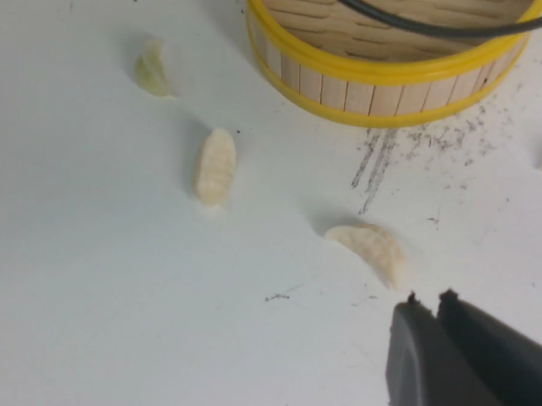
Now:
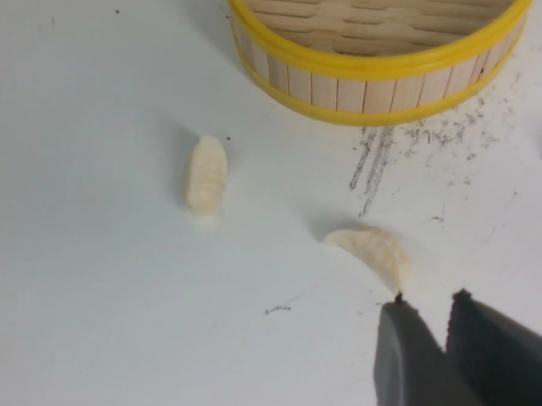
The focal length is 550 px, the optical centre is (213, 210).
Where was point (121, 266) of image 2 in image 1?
[130, 248]
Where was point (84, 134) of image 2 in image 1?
[99, 119]
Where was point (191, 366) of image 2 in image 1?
[193, 347]
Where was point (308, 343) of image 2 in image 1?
[304, 331]
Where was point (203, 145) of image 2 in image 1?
[214, 137]
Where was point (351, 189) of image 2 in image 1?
[353, 187]
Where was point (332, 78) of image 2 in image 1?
[341, 80]
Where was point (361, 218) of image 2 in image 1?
[361, 215]
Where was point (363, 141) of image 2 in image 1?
[367, 142]
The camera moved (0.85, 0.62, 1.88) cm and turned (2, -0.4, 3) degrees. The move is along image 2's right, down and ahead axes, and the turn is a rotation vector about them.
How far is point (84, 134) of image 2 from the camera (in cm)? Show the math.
Match in image 1: (99, 119)
Lens distortion: small
Corrected for the turn = (99, 119) rotated by (-2, 0.4, -3) degrees = (99, 145)
Shift in x = 99 - 84 = 15 px
Pixels from centre = 99 - 213 = -114 px
Depth = (focal length * move right - pixels from centre * move ahead) / shift = (550 * 0.85 - (-114) * 1.88) / 15 = (467.5 - (-214.32)) / 15 = 681.82 / 15 = 45.5 cm
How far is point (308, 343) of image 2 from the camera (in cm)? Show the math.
Match in image 1: (304, 331)
Lens distortion: small
Corrected for the turn = (304, 331) rotated by (-2, 0.4, -3) degrees = (315, 346)
Shift in x = 315 - 308 = 7 px, too small to triangulate
Depth by eye: about 34.7 cm
